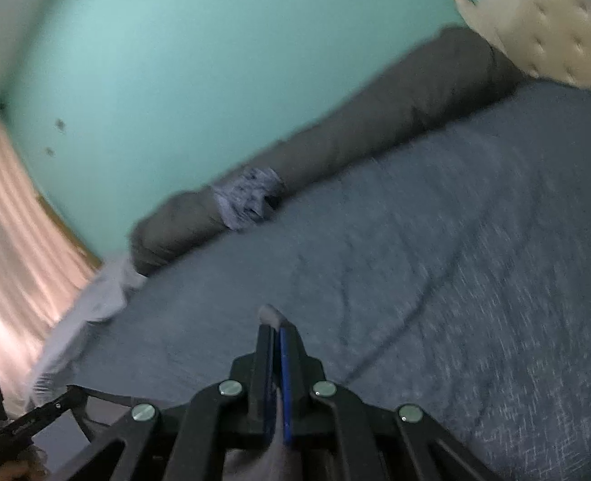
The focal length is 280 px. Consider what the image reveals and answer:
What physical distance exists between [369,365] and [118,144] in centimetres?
161.4

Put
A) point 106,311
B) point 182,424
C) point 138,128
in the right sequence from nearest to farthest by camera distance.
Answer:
point 182,424, point 106,311, point 138,128

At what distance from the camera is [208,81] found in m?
1.070

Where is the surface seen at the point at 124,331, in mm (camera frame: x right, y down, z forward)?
(-620, 324, 842)

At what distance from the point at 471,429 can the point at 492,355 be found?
79mm

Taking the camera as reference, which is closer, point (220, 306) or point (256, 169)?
point (220, 306)

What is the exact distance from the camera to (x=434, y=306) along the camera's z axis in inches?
12.09

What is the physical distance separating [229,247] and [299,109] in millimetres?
645

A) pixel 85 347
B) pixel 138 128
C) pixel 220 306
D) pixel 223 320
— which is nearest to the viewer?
pixel 223 320

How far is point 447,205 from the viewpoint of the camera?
0.451m

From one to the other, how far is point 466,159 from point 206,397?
0.666 metres

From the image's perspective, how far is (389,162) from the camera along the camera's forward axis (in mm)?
776

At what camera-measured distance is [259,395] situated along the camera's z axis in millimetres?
72

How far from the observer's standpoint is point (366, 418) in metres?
0.062

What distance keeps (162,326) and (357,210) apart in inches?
24.21

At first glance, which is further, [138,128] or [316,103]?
[138,128]

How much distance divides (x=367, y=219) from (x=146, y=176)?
1277mm

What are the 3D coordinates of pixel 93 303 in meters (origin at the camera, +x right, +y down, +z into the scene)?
(-1.053, 0.312, 1.157)

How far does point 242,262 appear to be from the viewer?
2.503 ft

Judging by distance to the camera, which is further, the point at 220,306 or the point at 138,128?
the point at 138,128

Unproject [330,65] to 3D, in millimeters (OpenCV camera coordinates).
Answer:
(154, -712, 972)

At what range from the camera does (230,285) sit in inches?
26.69

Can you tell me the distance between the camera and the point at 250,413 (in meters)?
0.067
